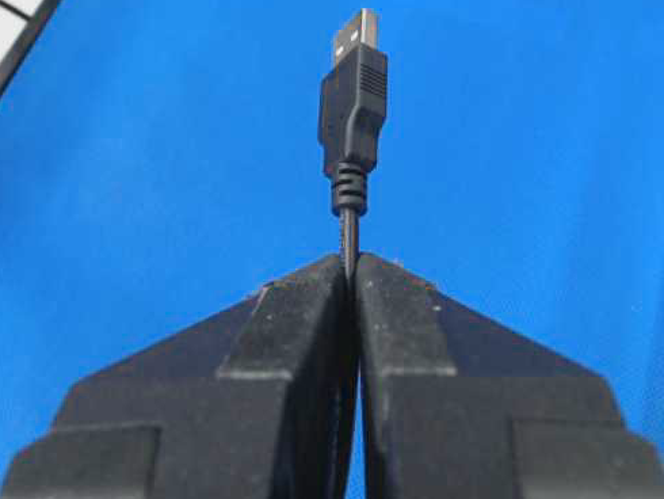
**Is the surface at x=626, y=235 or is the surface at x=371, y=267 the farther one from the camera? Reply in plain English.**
The farther one is the surface at x=626, y=235.

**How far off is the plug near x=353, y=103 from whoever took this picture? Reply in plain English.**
Roughly 149 mm.

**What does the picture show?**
Two dark gripper fingers hold a black USB cable with its plug pointing away, above a bright blue surface.

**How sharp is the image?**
The image is a little soft and grainy, but the main things in it are easy to make out.

